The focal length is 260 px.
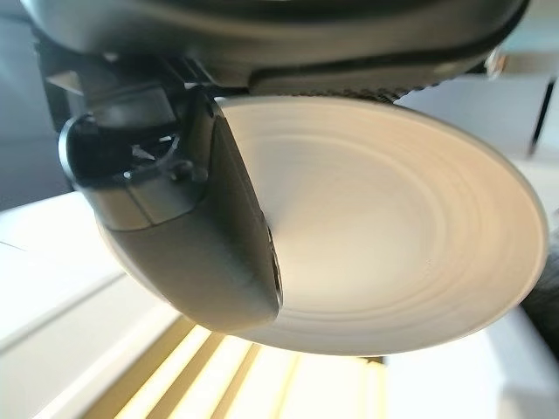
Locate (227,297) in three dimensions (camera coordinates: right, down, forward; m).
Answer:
(-0.014, 0.022, 0.072)

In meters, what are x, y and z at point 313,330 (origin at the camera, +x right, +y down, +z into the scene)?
(0.026, 0.085, 0.199)

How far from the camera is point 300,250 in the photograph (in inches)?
6.10

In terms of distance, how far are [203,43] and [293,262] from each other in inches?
5.25

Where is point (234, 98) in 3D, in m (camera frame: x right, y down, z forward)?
(-0.014, -0.038, 0.084)

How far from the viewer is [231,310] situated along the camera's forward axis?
3.01 inches

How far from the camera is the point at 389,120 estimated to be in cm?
8.4

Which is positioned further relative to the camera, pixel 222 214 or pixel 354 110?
pixel 354 110

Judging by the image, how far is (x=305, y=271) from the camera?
0.543 feet

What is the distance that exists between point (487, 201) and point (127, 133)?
121mm

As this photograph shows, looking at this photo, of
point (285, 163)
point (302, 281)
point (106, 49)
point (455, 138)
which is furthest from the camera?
point (302, 281)

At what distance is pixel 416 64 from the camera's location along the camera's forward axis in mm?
48

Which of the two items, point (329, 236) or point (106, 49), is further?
point (329, 236)

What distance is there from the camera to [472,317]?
5.87 inches

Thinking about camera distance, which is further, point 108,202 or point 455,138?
point 455,138

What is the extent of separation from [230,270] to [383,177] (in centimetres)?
7.8

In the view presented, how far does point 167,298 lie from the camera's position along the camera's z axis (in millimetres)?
67

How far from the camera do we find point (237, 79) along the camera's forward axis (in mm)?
53

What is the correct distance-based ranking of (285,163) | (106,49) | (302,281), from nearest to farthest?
(106,49), (285,163), (302,281)

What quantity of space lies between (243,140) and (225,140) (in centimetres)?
4.9

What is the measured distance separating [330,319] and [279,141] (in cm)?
14.3

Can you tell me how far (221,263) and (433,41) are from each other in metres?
0.060

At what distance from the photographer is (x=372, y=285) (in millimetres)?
165
